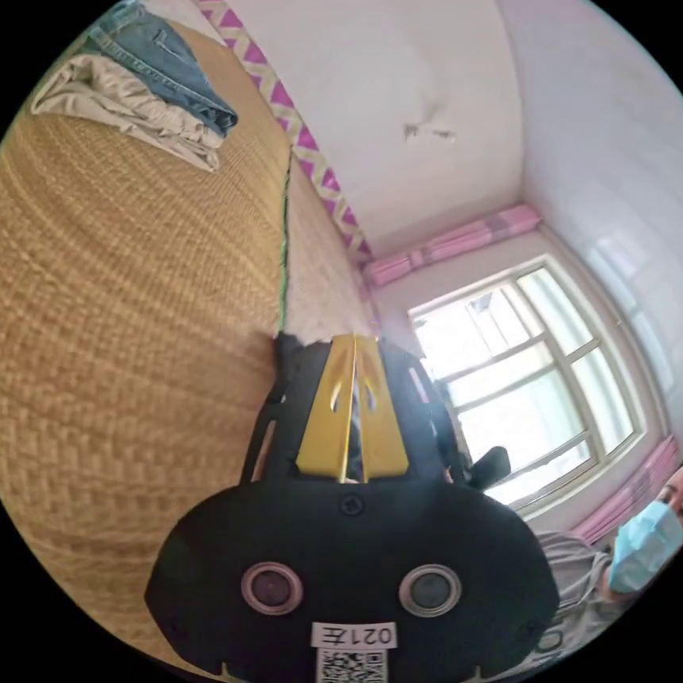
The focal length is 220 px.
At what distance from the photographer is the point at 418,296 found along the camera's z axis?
8.515 feet

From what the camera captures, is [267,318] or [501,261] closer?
[267,318]

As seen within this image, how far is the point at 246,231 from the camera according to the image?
0.436 meters

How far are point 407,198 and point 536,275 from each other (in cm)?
205.9

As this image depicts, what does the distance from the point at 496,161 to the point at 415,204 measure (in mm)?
1218

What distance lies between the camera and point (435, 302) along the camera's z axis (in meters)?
2.530

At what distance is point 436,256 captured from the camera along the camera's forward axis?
8.445 feet

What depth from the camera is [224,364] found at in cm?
27.3

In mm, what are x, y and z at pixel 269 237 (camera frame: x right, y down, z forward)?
(-194, -272, 543)

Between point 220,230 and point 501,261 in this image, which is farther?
point 501,261

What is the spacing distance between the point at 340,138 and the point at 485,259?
2.212 m

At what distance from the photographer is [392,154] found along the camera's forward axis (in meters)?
1.733

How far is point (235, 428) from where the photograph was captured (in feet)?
0.819

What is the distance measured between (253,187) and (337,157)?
5.790 ft

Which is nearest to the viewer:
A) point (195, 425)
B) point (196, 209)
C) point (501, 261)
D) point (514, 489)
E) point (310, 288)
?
point (195, 425)

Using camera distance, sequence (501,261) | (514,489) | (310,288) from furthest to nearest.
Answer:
(501,261) > (514,489) > (310,288)

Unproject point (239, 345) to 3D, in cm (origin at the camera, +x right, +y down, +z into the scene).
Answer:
(-15.0, 0.6, 31.3)

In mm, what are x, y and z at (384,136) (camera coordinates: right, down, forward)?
(369, -1935, 1558)

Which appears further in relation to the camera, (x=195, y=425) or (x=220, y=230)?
(x=220, y=230)

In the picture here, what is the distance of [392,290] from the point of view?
275.2 cm

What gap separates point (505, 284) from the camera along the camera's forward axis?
2386mm

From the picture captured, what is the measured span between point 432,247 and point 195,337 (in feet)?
9.464

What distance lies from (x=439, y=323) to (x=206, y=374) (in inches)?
109.57
